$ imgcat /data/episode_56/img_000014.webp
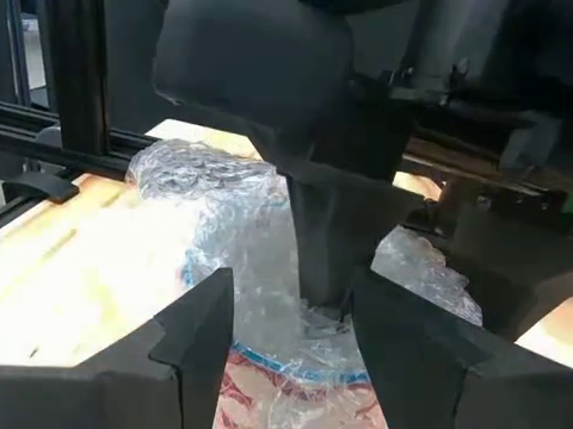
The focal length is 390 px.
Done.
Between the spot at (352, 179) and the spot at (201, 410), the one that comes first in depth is the spot at (201, 410).
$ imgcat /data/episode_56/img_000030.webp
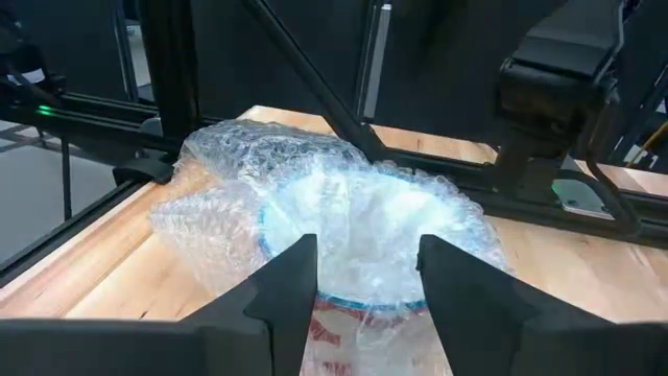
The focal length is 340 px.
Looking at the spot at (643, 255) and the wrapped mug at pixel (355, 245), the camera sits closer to the wrapped mug at pixel (355, 245).
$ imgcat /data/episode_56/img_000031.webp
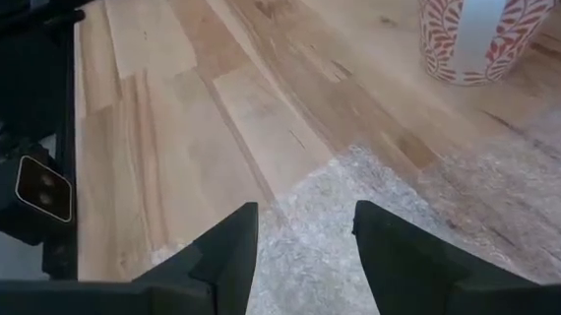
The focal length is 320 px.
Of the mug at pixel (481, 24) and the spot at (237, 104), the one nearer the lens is the mug at pixel (481, 24).
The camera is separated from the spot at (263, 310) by 17.9 cm.
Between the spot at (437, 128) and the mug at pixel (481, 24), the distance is 6.9 cm.
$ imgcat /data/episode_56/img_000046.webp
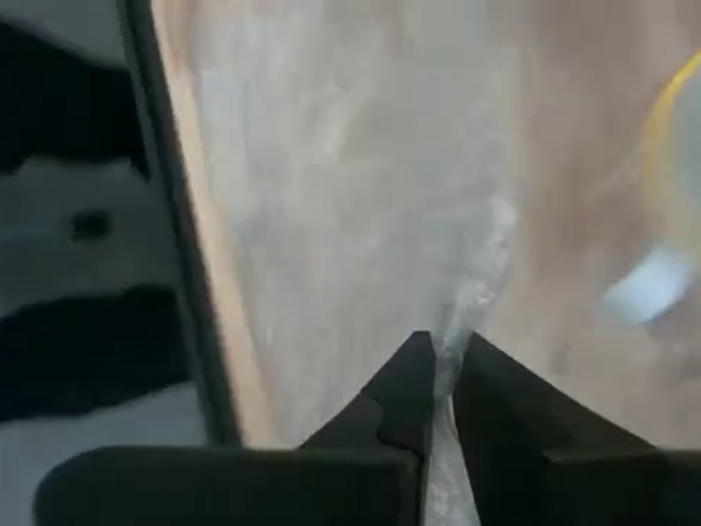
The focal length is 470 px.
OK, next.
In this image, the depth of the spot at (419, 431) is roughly 6.1 cm.
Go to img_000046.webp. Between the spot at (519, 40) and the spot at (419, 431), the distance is 26.6 cm.
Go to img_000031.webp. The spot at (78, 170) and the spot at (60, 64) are 21.7 cm apart.
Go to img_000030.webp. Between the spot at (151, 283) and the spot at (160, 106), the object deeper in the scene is the spot at (160, 106).
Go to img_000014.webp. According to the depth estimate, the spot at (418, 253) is 15.1 cm from the camera.
